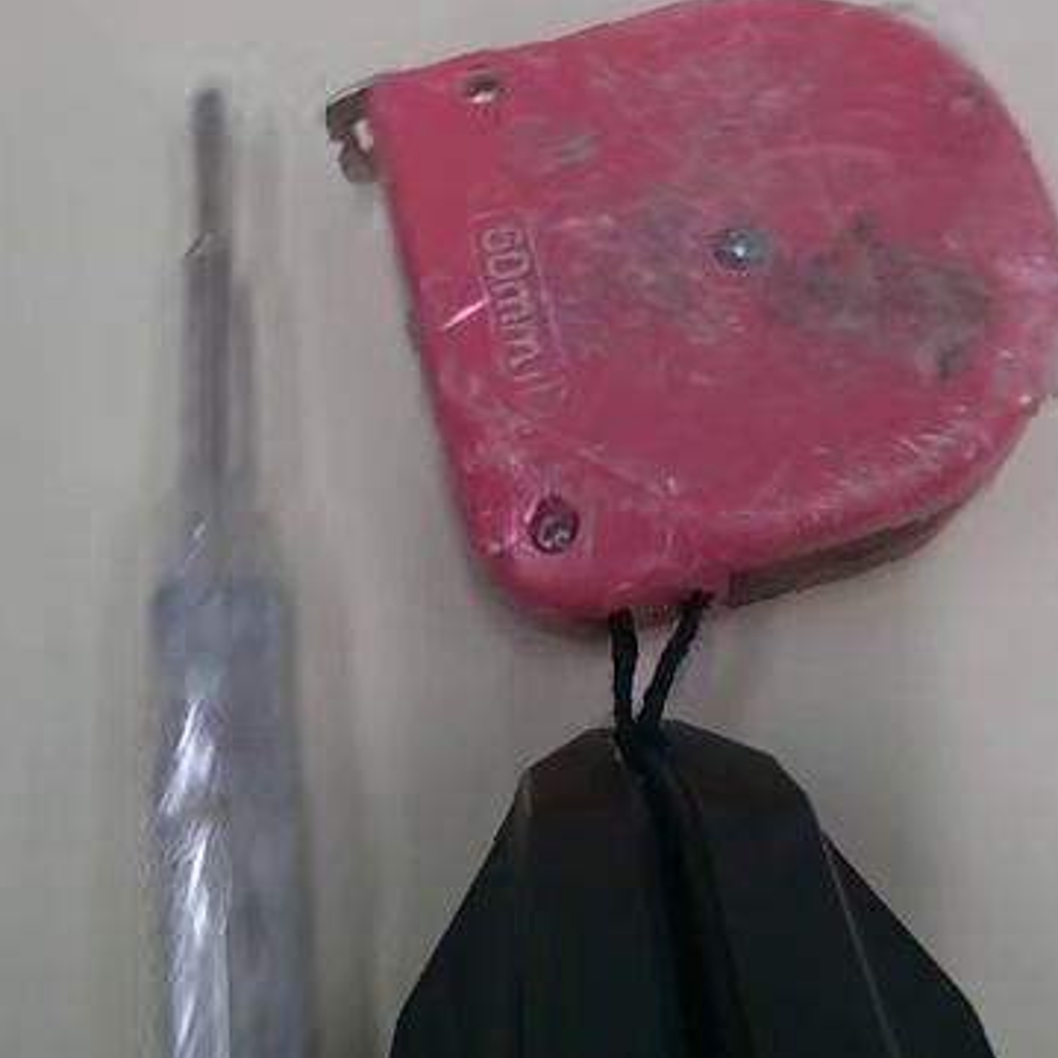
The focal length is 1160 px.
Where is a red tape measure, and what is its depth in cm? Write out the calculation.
Location: (736, 289)
Opposite edges: (427, 385), (1042, 177)
Span in pixels = √((1042 − 427)² + (385 − 177)²) = 649 px
Physical span ≈ 6.0 cm
Distance from the camera = focal length × physical span ÷ span in pixels = 1160 × 6.0 ÷ 649 = 10.7 cm
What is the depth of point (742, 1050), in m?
0.060
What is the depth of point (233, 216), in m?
0.136
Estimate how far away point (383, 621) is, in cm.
11.5
